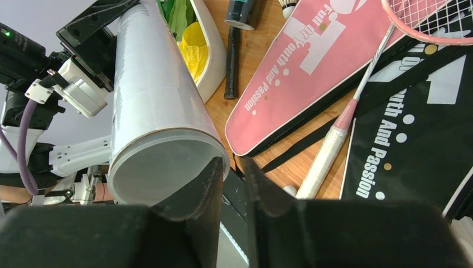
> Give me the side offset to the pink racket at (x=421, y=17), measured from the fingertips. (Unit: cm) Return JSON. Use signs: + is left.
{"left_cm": -22.5}
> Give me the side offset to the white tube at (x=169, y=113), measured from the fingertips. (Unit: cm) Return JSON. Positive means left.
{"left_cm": 2.9}
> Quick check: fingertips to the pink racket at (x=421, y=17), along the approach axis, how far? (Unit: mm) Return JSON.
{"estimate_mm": 201}
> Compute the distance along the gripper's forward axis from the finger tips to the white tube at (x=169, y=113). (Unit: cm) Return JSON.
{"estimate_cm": 1.0}
